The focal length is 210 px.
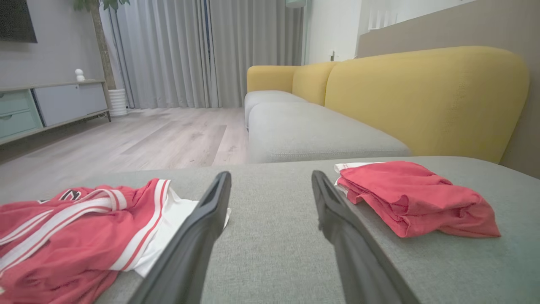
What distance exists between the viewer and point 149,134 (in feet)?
6.711

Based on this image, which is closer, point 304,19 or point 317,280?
point 317,280

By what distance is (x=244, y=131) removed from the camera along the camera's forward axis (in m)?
2.181

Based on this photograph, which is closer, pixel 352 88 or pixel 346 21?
pixel 352 88

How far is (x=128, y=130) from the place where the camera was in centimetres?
219.2

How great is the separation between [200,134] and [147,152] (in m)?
0.575

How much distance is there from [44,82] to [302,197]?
3.000 metres

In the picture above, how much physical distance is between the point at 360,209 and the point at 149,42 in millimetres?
4072

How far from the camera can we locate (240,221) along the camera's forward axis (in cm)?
27.4

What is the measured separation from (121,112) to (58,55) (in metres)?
0.892

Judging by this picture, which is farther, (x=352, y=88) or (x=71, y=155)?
(x=71, y=155)

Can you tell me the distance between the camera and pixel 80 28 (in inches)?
96.23

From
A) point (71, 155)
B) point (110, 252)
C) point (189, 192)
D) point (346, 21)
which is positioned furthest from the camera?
point (346, 21)

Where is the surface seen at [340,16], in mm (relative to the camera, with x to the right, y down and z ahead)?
(701, -1450, 2020)

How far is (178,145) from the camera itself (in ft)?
5.766

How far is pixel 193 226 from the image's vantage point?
7.2 centimetres

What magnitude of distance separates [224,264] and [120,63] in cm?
423.0

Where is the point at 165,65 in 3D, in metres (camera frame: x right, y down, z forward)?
(-1.738, -1.582, 3.351)

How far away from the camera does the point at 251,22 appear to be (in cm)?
326.4

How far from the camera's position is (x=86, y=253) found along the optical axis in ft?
0.591

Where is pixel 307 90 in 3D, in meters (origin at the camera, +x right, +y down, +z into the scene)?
(0.379, -0.715, 2.077)

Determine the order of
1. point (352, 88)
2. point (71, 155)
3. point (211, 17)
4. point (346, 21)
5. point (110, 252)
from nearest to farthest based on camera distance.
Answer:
point (110, 252)
point (352, 88)
point (71, 155)
point (346, 21)
point (211, 17)

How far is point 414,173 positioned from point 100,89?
315.4cm
